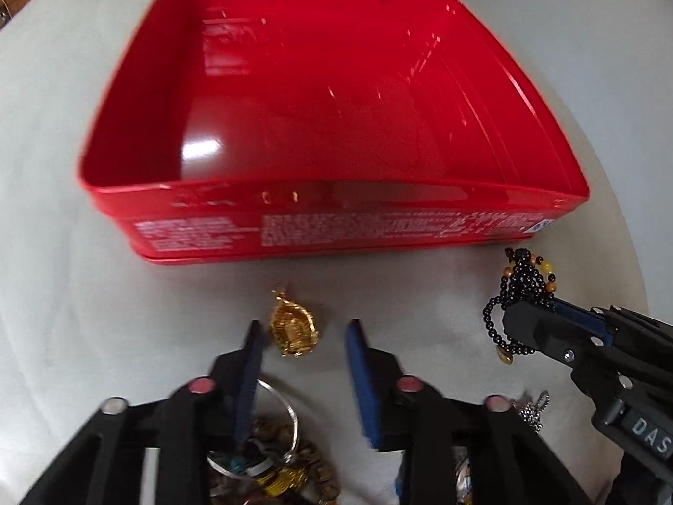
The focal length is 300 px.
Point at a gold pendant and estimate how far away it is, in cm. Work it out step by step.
Pixel: (295, 330)
Edges: (278, 289), (303, 354)
Size in pixels = √((303 - 278)² + (354 - 289)²) = 70 px
Actual size ≈ 3.1 cm
Depth = focal length · actual size / size in pixels = 300 · 3.1 / 70 = 13.3 cm
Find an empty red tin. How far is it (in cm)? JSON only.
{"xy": [354, 212], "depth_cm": 11.0}
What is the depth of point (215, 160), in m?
0.155
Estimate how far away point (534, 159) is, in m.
0.154
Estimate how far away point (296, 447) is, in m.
0.111
